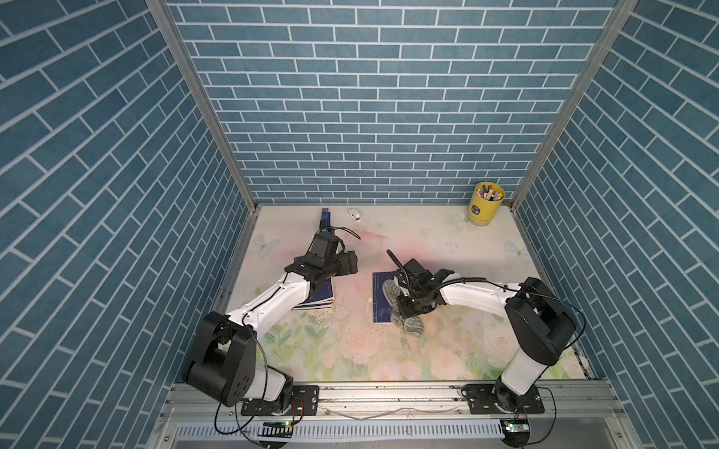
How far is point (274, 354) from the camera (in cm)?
83.3
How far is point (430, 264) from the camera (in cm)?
105.5
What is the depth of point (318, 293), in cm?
90.2
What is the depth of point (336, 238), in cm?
71.4
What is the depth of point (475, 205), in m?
1.10
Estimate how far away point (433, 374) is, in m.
0.80
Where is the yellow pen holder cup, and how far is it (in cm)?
(484, 207), 108.7 cm
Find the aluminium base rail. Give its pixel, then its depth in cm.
(380, 416), 73.3 cm
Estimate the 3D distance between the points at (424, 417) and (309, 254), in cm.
53.0
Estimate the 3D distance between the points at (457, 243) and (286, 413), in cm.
80.6
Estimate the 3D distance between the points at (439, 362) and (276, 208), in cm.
89.5
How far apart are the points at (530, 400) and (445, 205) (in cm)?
78.4
